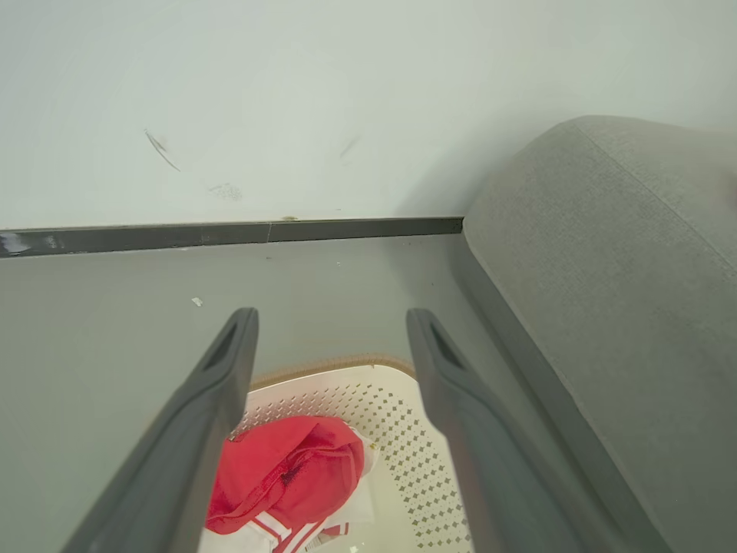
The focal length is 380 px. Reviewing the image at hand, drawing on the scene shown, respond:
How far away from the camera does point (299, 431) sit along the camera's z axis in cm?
32.8

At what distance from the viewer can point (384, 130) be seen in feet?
1.768

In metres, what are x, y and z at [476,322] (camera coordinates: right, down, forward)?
(0.186, 0.079, 0.661)

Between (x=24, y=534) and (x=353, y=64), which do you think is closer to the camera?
(x=24, y=534)

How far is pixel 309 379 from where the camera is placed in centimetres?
34.5

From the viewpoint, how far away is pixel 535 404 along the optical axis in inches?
23.02

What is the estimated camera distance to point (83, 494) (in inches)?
13.02

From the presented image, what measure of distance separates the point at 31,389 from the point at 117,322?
11.2 cm

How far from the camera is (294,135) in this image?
49.4 cm

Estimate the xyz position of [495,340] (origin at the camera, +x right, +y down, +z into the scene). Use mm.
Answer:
(213, 108, 643)

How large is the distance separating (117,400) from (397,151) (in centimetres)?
50.3

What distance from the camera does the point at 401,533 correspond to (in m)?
0.406

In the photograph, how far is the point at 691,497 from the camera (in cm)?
37.8

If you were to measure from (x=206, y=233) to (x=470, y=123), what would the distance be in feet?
1.470

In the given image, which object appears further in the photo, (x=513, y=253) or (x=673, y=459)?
(x=513, y=253)

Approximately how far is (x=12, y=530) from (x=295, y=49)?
54.8 cm

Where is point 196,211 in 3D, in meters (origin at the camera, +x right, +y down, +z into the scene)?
(-0.258, -0.097, 0.538)

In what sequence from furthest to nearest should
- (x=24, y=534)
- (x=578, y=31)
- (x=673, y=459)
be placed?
(x=578, y=31) > (x=673, y=459) > (x=24, y=534)

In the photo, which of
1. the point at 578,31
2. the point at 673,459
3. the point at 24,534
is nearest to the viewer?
the point at 24,534

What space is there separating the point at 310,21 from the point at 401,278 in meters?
0.416

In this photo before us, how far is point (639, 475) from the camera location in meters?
0.420

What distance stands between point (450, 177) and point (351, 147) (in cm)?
21.6

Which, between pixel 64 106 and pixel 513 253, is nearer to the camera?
pixel 64 106
